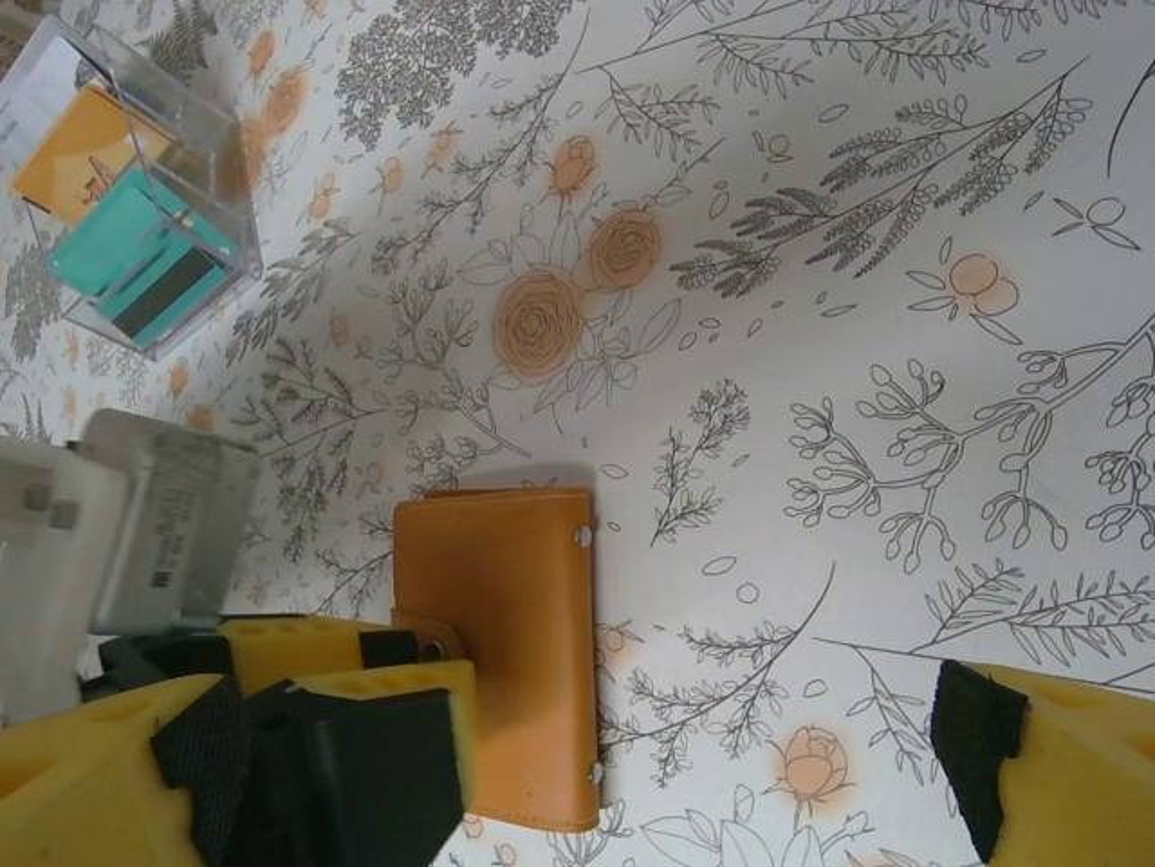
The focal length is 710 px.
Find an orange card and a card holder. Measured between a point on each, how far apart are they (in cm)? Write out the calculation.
Orange card: at (73, 152), depth ≈ 33.5 cm
Card holder: at (513, 685), depth ≈ 22.5 cm
Difference in the image plane ≈ 31.0 cm
Depth difference = 33.5 - 22.5 = 11.0 cm
Distance = sqrt(difference in the image plane^2 + depth difference^2) = sqrt(31.0^2 + 11.0^2) = 32.9 cm
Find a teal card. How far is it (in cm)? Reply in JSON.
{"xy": [136, 262], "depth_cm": 34.3}
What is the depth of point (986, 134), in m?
0.175
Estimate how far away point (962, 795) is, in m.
0.089
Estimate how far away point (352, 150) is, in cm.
31.1
